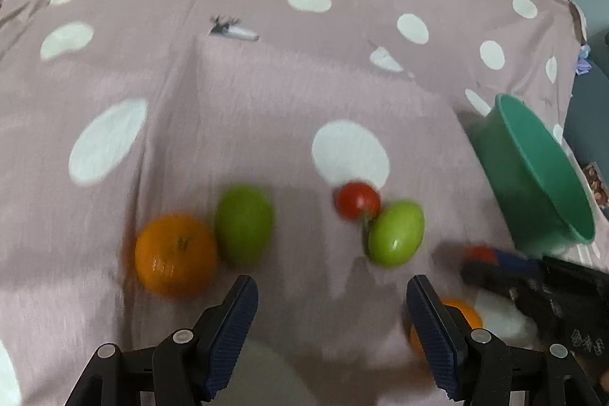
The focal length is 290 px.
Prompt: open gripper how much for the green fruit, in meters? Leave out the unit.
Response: 0.033

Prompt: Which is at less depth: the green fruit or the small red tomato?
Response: green fruit

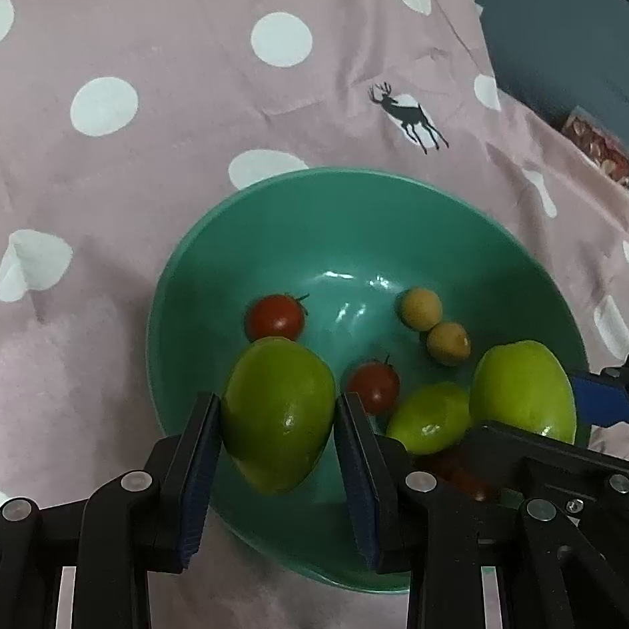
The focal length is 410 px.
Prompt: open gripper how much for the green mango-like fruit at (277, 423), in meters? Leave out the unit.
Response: 0.032

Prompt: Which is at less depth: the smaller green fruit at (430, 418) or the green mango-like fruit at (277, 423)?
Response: green mango-like fruit

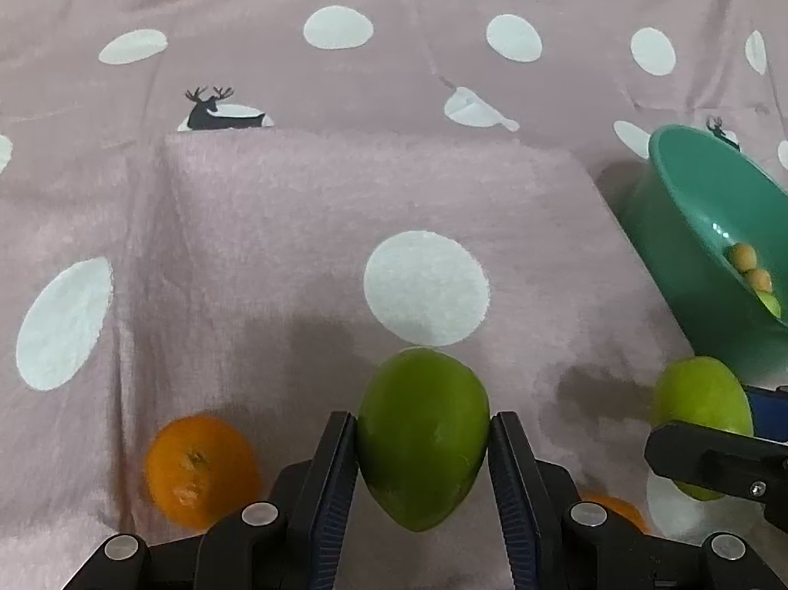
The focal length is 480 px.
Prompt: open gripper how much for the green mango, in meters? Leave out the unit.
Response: 0.033

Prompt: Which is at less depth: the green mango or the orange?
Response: green mango

